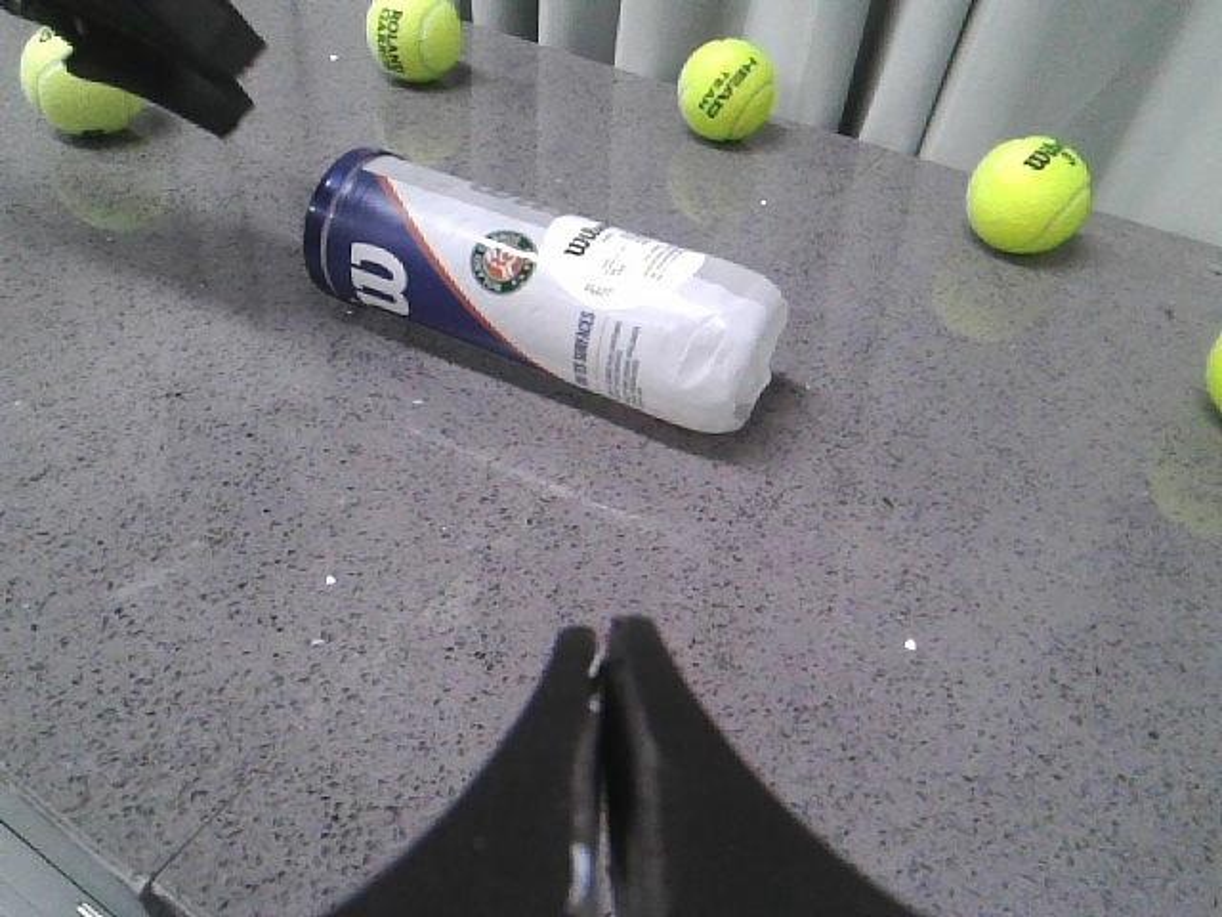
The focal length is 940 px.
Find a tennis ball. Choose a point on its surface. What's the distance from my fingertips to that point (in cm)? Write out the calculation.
Where the fingertips would meet: pixel (629, 694), depth ≈ 11.7 cm
Tennis ball: pixel (413, 37), depth ≈ 66.8 cm
Forward = object depth - fingertip depth = 66.8 - 11.7 = 55.1 cm
Right of the fingertips ≈ -13.8 cm
Down from the fingertips ≈ -31.4 cm
Distance = √(forward² + right² + down²) = √(55.1² + (-13.8)² + (-31.4)²) = 64.9 cm
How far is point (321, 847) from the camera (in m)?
0.27
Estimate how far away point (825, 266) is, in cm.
54.8
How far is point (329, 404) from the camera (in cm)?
41.8
